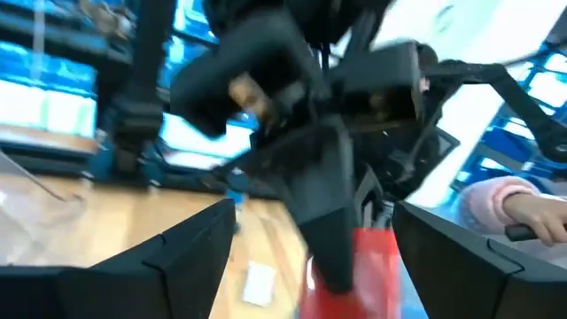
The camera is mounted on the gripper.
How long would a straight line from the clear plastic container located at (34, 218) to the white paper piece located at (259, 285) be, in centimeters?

33.3 cm.

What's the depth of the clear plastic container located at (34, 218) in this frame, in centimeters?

40.1 cm.

